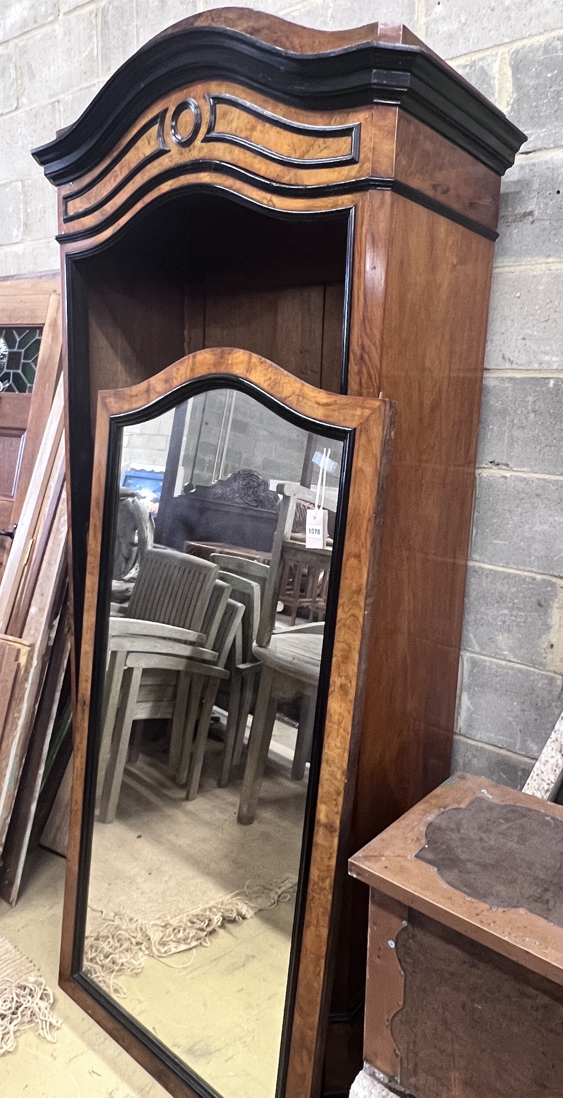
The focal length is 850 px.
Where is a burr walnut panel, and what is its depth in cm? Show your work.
Position in the image: (223, 153)
Edge pixels: (65, 189), (392, 123)
Size in pixels = √((392 - 65)² + (189 - 123)²) = 334 px
True size ≈ 72.0 cm
Distance = focal length · true size / size in pixels = 850 · 72.0 / 334 = 183.2 cm
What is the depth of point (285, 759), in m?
2.000
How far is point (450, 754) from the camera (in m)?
2.248
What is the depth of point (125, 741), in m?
2.386
